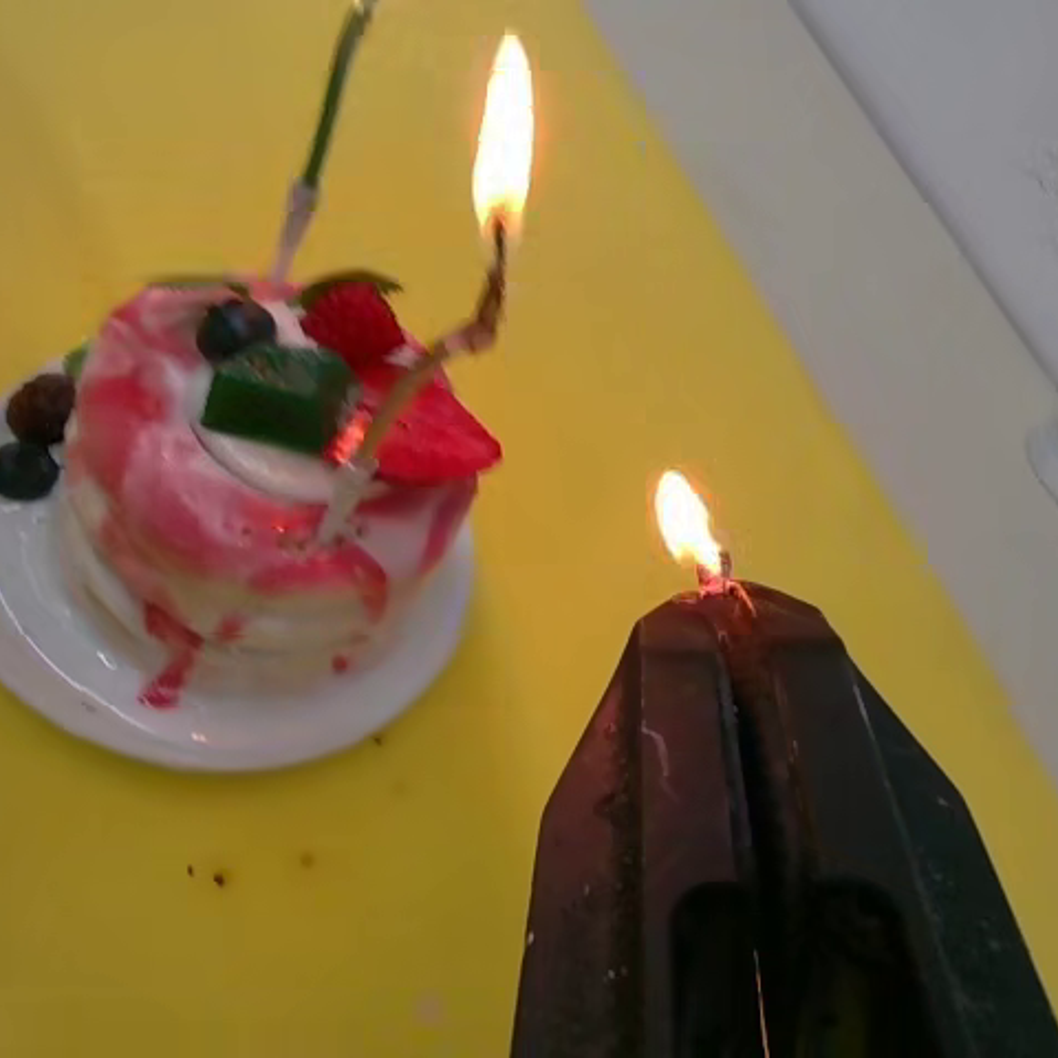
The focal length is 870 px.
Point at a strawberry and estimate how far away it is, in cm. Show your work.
Pixel: (349, 320)
Endpoints: (326, 289), (376, 360)
Apparent size = √((376 - 326)² + (360 - 289)²) = 87 px
True size ≈ 1.7 cm
Depth = focal length · true size / apparent size = 870 · 1.7 / 87 = 17.0 cm
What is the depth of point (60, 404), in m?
0.198
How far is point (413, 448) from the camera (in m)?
0.171
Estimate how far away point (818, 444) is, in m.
0.393
